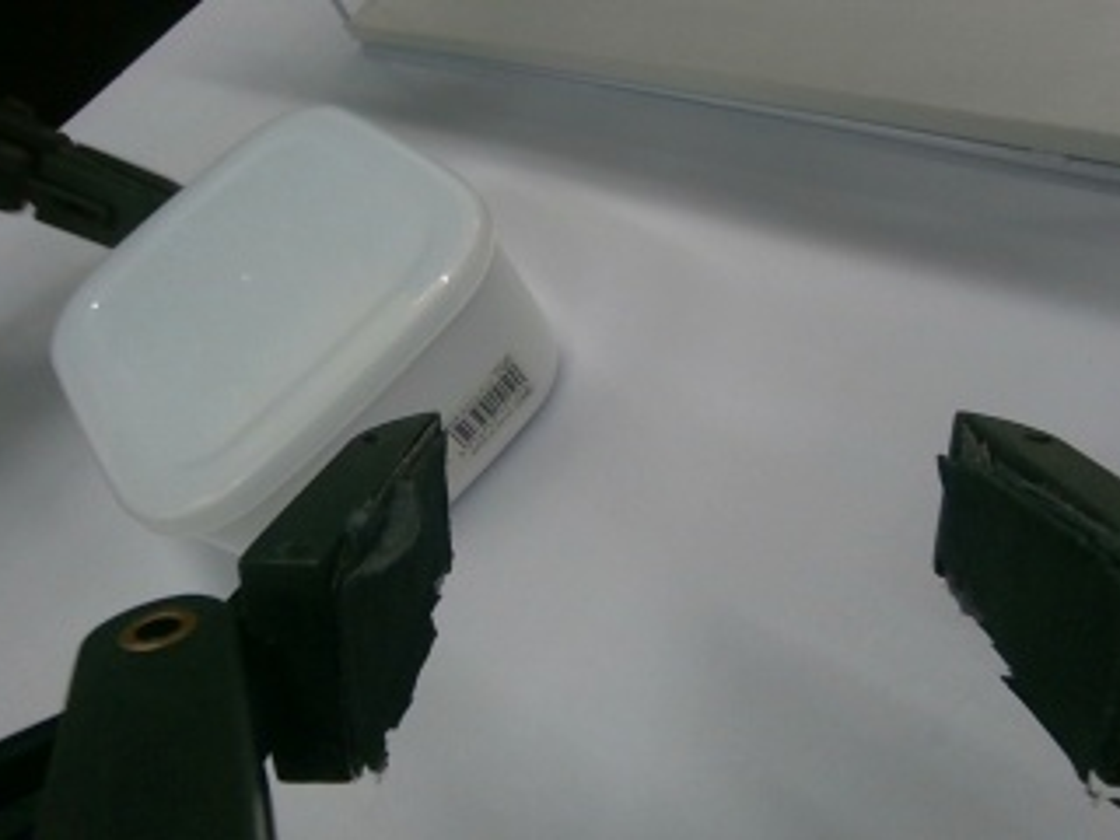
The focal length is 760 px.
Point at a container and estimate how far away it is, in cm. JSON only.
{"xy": [306, 306], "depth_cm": 19.0}
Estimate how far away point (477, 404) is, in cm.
20.7
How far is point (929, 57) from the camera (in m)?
0.237
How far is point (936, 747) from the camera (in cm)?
15.7
